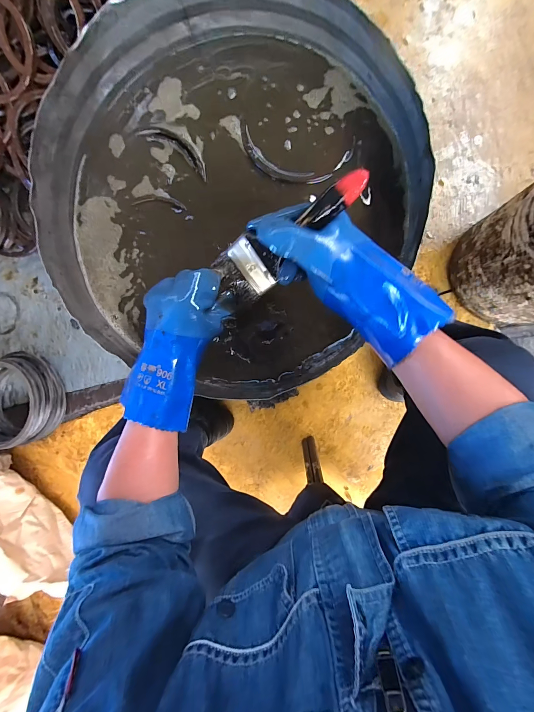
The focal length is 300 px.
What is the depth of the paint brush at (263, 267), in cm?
32.5
